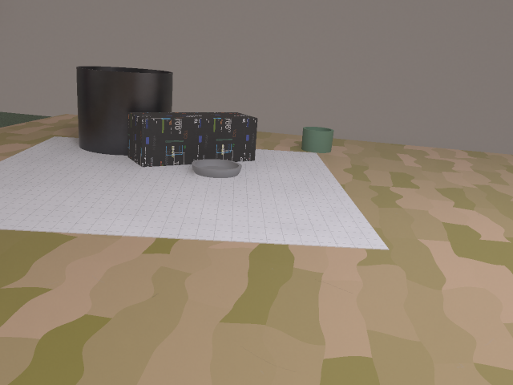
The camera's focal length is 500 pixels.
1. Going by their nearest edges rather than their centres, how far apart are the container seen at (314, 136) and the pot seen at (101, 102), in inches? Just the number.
8.9
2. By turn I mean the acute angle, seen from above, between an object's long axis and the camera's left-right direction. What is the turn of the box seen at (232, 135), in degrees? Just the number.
31
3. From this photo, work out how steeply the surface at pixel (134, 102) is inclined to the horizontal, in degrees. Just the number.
90
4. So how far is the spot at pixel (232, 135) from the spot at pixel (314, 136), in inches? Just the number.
7.2
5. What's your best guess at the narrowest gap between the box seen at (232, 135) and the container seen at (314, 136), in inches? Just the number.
5.2
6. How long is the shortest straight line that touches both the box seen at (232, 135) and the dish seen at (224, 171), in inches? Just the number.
0.7
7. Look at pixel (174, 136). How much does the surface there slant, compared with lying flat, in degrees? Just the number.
90
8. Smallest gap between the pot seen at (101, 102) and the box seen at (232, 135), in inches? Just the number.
0.4
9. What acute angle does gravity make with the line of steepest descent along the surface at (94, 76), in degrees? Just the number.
0
